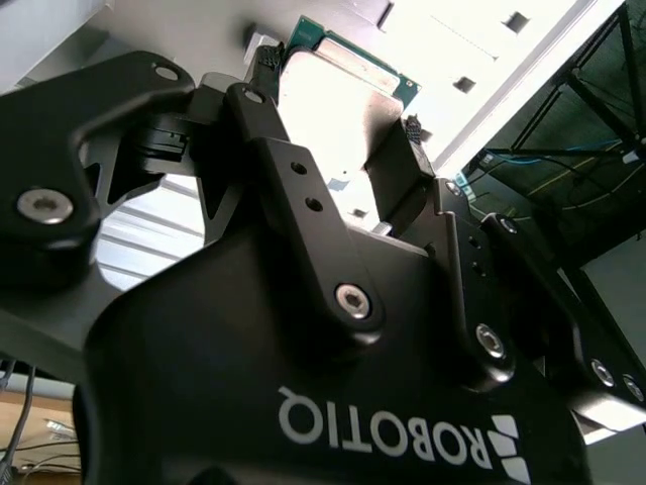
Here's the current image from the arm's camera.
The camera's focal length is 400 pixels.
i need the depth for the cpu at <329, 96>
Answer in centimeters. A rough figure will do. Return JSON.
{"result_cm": 14}
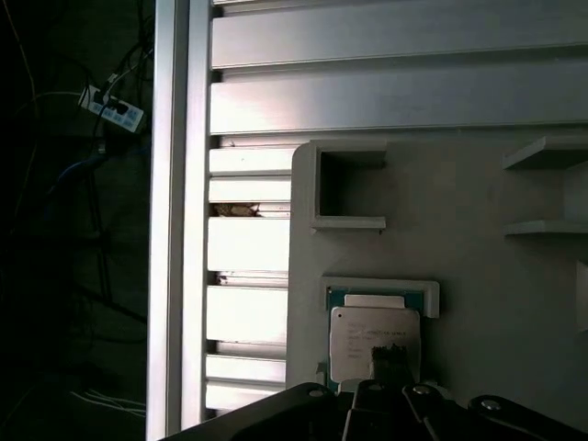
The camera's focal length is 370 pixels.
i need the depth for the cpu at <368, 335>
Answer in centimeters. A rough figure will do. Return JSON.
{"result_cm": 17}
